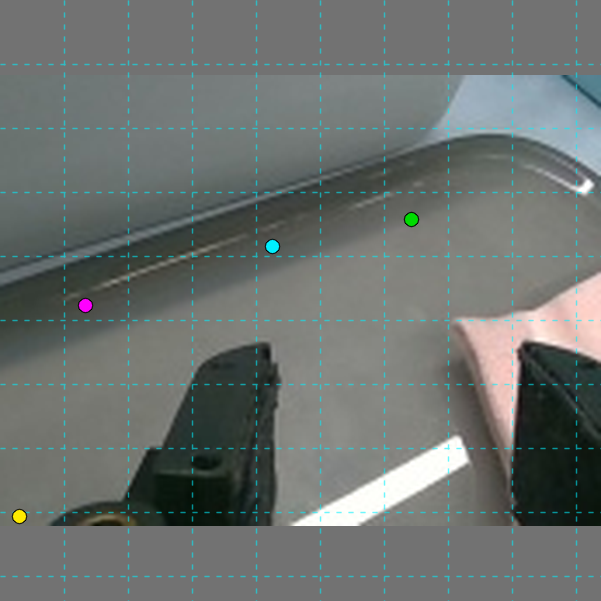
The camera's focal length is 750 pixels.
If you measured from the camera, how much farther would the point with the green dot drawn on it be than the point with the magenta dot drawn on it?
1.5 inches.

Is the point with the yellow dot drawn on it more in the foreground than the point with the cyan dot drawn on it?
Yep

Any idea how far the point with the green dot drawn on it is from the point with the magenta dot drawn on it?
Best guess: 3.6 inches.

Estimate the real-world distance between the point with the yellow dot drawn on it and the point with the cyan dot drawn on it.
Approximately 3.5 inches.

